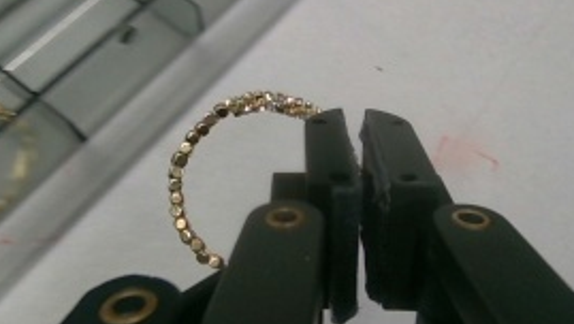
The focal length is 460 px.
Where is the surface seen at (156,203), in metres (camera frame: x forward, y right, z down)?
(0.166, -0.045, 0.015)

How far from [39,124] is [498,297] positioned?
0.132m

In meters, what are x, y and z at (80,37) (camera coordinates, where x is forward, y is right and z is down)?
(0.190, -0.080, -0.048)

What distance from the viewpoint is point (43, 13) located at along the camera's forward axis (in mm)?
192

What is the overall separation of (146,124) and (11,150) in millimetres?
47

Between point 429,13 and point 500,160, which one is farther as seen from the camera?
point 429,13

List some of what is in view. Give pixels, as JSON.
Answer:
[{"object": "smoky clear divided box", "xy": [82, 45]}, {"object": "gold beaded bracelet", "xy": [188, 184]}]

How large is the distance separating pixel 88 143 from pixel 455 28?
0.156 meters

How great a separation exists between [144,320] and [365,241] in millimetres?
48

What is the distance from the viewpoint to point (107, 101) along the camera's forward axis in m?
0.180

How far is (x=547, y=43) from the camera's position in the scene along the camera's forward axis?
201 mm

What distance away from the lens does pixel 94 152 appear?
173 millimetres

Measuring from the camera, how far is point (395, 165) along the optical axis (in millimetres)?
87

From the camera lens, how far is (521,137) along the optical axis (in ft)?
0.596

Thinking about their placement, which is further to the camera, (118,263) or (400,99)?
(400,99)

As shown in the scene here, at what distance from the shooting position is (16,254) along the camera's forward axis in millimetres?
158

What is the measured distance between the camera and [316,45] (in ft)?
0.634

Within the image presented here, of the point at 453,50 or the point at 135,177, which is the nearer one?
the point at 135,177
